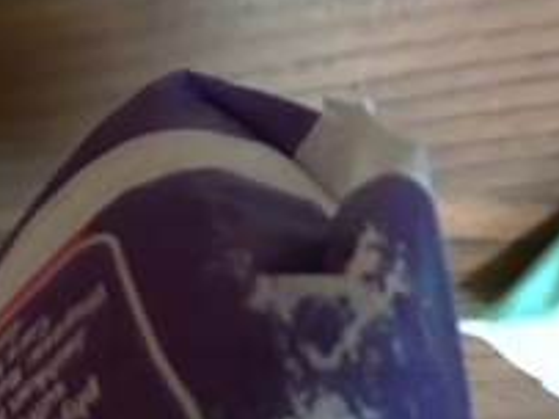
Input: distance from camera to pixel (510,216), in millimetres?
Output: Roughly 241 mm
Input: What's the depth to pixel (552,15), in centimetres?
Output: Roughly 22 cm
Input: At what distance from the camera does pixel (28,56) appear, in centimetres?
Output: Roughly 20 cm
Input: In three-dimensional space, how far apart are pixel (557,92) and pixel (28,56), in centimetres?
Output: Roughly 13 cm
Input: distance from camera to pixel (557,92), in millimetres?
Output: Roughly 227 mm
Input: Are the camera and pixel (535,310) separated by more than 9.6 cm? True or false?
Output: True
